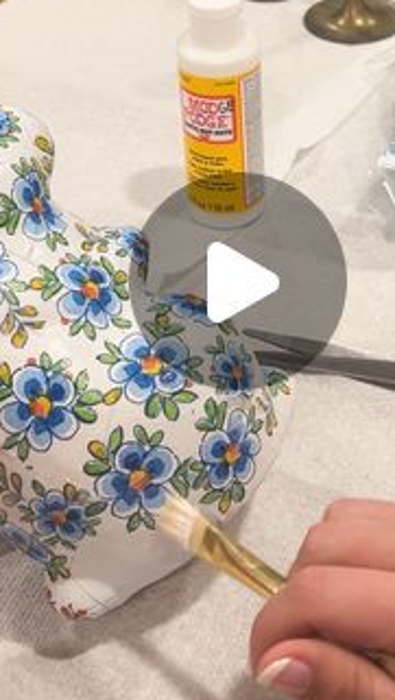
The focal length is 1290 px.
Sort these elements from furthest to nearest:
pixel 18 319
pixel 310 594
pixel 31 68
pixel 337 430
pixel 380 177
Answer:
pixel 31 68 > pixel 380 177 > pixel 337 430 > pixel 18 319 > pixel 310 594

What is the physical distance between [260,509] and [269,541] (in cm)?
2

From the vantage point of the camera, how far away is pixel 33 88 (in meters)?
0.93

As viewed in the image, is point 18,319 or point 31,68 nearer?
point 18,319

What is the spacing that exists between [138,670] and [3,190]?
0.21m

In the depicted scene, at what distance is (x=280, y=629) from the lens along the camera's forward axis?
0.46 metres

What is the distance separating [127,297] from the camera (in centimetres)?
56

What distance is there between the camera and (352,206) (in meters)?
0.79

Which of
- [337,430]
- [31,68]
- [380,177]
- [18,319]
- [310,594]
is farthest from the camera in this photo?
[31,68]

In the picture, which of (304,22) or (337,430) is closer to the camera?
(337,430)

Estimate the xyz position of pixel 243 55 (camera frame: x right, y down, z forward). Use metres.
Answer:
(0.03, -0.16, 0.71)

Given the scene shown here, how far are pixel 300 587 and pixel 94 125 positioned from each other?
51 cm

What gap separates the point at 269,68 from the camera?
3.08ft

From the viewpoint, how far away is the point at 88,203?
2.68 ft

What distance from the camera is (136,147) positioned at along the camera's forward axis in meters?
0.86

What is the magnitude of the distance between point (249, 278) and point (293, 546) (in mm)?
178

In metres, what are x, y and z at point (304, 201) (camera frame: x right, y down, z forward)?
(0.07, -0.09, 0.80)

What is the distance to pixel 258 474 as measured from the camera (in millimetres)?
576

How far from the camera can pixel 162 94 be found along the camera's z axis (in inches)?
36.0

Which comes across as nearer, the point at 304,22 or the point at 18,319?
the point at 18,319

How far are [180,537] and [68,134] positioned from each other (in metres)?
0.44

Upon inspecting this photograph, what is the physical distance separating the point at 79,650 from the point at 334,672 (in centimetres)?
15

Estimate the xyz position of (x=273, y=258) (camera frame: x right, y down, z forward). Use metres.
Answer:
(0.04, -0.05, 0.75)
